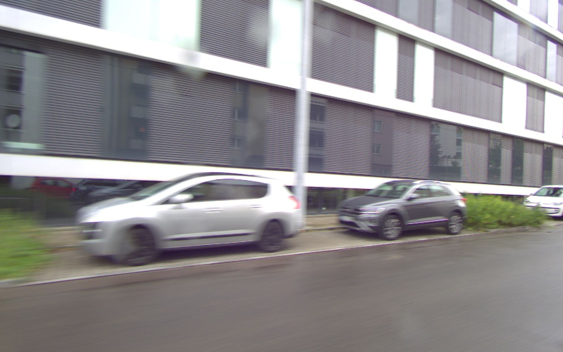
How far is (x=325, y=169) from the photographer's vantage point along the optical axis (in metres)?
13.8

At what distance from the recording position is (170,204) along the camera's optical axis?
607cm

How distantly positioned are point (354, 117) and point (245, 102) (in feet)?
17.0

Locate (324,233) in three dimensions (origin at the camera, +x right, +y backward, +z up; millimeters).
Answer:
(1189, -9005, -1512)

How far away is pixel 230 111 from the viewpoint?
11.8 m

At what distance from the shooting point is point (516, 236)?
891 cm

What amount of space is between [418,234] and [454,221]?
160cm

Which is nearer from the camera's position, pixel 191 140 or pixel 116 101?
pixel 116 101

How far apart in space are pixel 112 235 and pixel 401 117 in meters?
14.0

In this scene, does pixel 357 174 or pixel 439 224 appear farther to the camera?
pixel 357 174

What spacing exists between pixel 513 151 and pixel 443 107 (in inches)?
318

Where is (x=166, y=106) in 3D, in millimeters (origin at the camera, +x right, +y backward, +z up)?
(-3688, -10702, 2147)

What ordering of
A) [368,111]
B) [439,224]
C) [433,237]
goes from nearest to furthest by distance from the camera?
[433,237], [439,224], [368,111]

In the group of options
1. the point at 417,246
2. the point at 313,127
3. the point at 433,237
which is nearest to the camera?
the point at 417,246

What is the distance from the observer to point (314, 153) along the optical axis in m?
13.5

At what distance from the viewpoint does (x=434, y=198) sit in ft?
31.1

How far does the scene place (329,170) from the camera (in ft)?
45.8

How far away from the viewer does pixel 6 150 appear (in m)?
8.51

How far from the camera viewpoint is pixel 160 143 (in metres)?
10.6

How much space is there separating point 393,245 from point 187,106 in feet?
25.0

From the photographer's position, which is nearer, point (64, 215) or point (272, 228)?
point (272, 228)

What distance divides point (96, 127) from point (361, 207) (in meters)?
7.89

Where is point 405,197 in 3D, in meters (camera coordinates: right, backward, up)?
(3.42, -9.00, -0.56)
